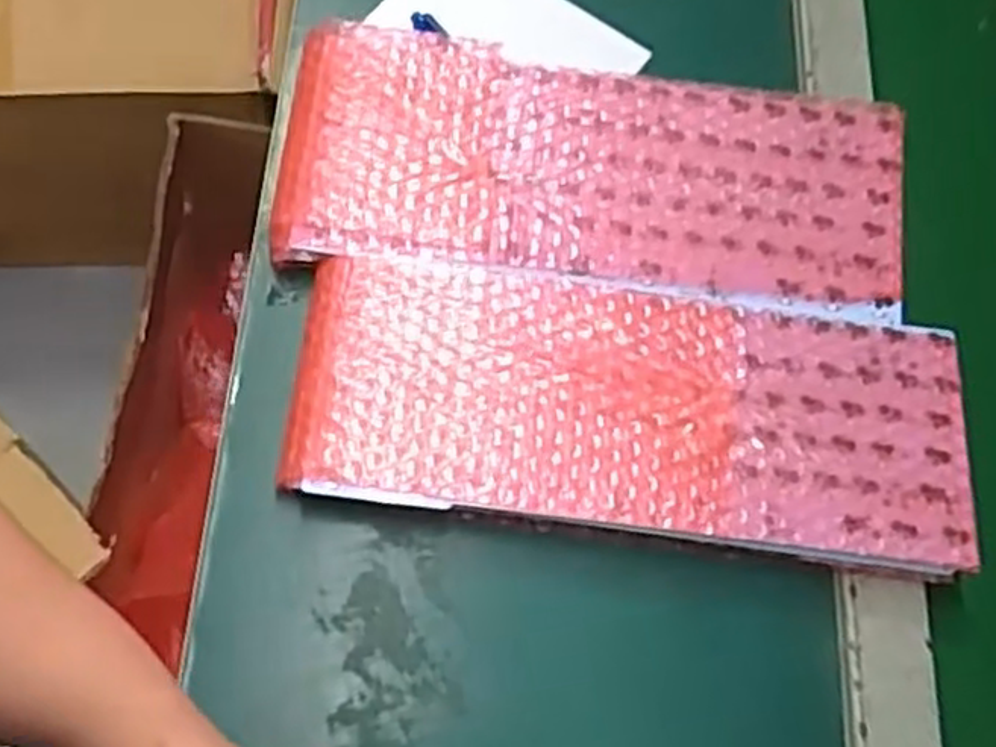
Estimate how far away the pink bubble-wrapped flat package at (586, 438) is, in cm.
50.4
